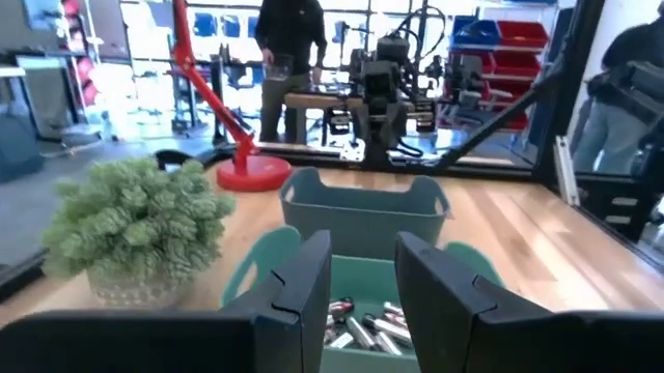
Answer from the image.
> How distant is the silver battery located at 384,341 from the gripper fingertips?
approx. 204 millimetres
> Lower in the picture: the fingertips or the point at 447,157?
the fingertips
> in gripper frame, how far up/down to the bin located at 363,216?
down: 103 millimetres
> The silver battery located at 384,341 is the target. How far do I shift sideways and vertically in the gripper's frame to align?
right: 30 millimetres, down: 159 millimetres
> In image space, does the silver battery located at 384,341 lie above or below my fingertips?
below
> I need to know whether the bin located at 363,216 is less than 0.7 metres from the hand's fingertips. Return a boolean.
true
